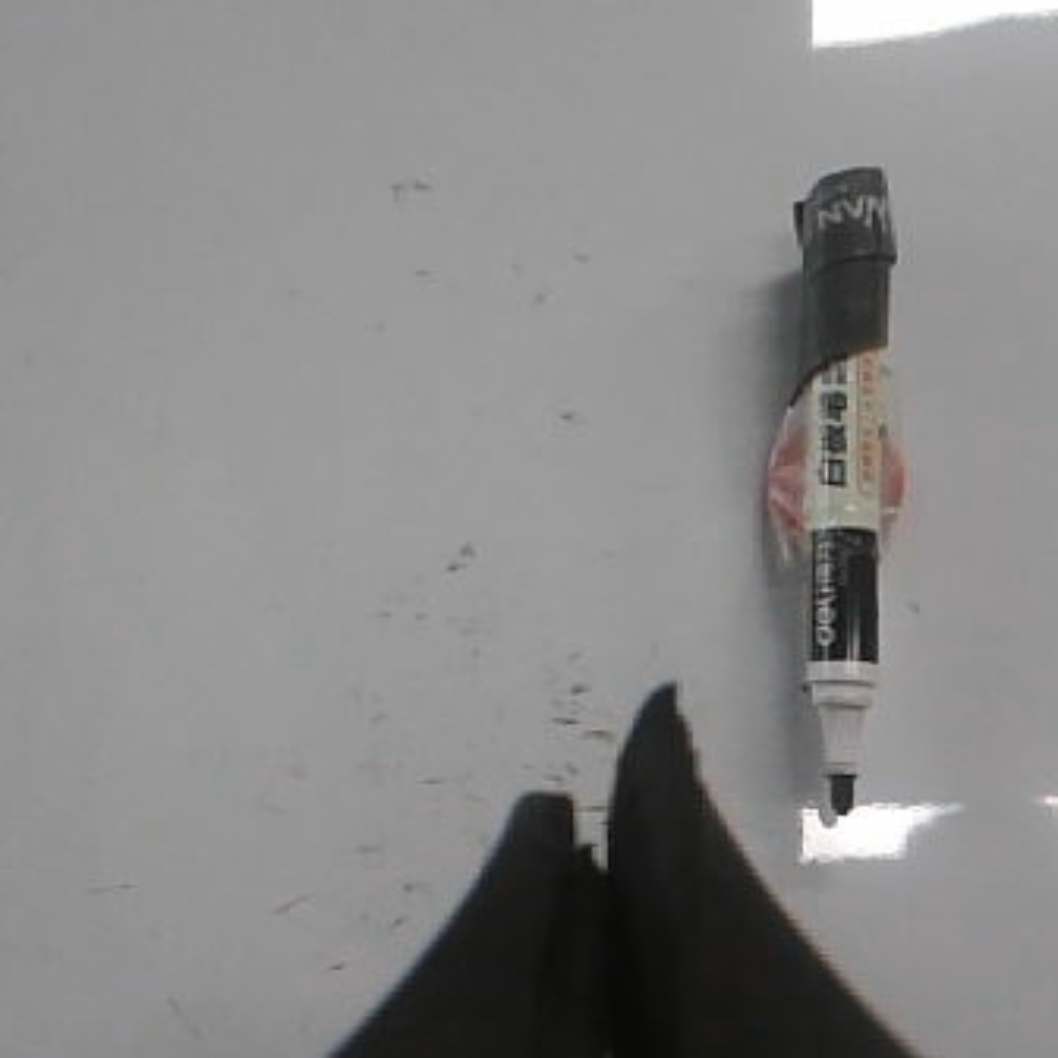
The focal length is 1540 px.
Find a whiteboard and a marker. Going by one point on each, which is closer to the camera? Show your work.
Whiteboard: at (86, 492), depth ≈ 35.5 cm
Marker: at (839, 492), depth ≈ 31.9 cm
Comparison: 31.9 < 35.5
Closer: marker
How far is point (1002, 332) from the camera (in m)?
0.35
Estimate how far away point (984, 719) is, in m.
0.33
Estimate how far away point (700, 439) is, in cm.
35.0
